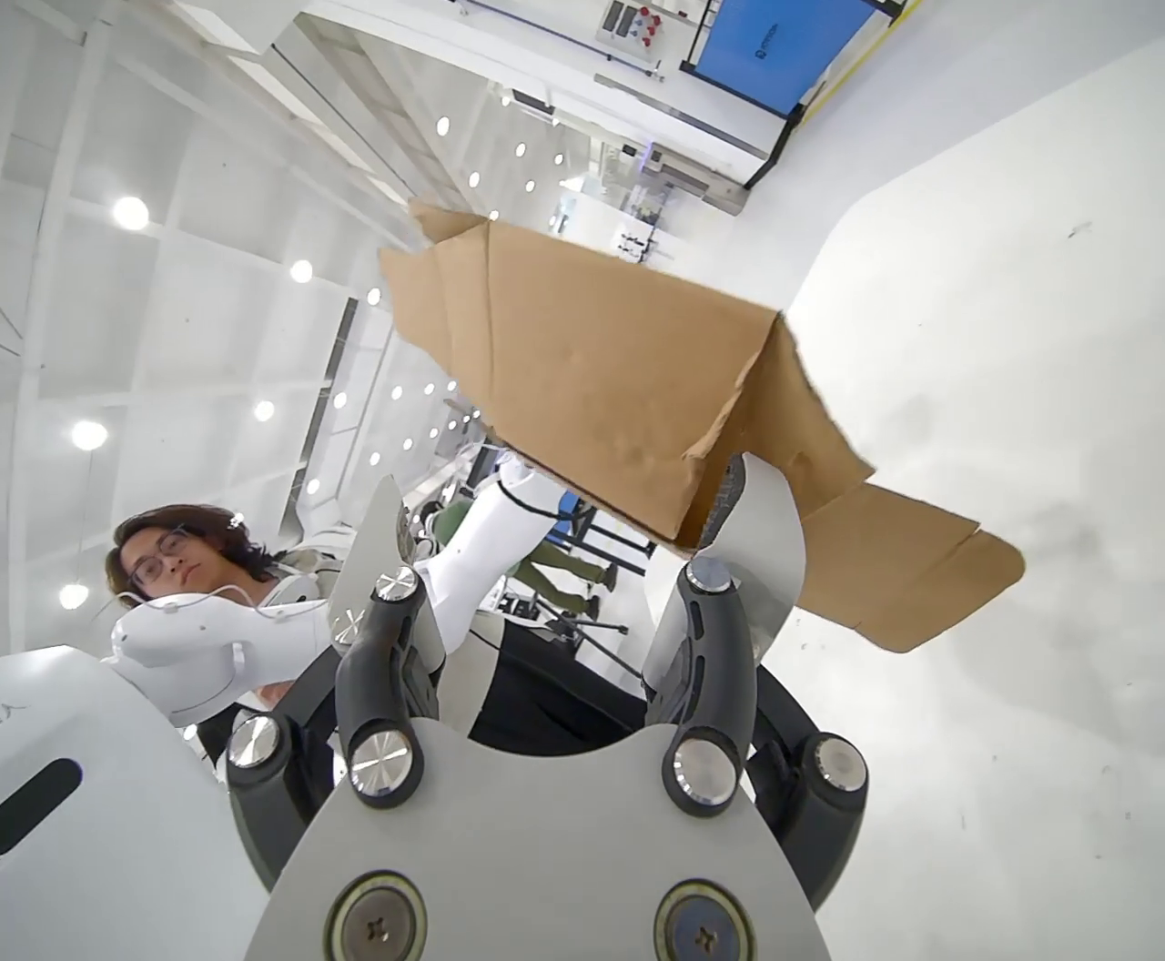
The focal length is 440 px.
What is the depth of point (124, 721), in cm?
30.8
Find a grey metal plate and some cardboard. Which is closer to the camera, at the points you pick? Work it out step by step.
Grey metal plate: pixel (560, 859), depth ≈ 5.1 cm
Cardboard: pixel (629, 379), depth ≈ 12.7 cm
Depths: 5.1 < 12.7
Closer: grey metal plate
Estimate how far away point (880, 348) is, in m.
0.359
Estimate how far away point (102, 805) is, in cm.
26.6
